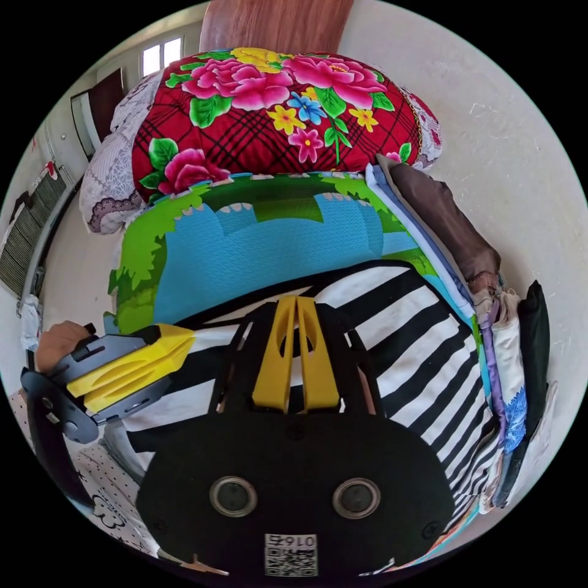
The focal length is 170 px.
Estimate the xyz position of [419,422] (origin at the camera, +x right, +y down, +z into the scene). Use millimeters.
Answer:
(220, 217, 211)

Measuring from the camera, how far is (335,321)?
95 mm

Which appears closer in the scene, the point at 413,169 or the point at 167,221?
the point at 167,221

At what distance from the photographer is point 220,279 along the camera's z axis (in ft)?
0.833

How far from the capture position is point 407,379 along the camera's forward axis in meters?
0.234

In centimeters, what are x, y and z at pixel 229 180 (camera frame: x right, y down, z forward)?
(-15.2, -27.1, 32.1)

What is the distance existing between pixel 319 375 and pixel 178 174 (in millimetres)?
413

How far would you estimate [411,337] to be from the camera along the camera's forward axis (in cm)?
25.9

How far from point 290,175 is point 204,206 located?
0.722 feet

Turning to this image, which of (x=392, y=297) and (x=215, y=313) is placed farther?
(x=392, y=297)

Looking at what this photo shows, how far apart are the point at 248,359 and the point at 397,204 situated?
1.664 feet

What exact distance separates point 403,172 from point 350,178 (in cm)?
15.6

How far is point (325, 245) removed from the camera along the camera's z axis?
31.0 cm

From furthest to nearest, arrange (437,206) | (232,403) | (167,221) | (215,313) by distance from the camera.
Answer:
(437,206), (167,221), (215,313), (232,403)

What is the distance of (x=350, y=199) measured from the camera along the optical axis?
1.228 ft

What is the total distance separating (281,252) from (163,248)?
22.2cm

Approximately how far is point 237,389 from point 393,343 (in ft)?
0.862

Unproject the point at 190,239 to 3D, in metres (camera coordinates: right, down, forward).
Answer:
(-0.190, -0.110, 0.267)

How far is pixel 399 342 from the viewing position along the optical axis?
0.251 m

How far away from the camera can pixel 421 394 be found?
229 mm

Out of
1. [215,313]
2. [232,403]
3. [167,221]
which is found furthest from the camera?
[167,221]

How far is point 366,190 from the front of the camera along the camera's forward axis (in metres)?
0.408
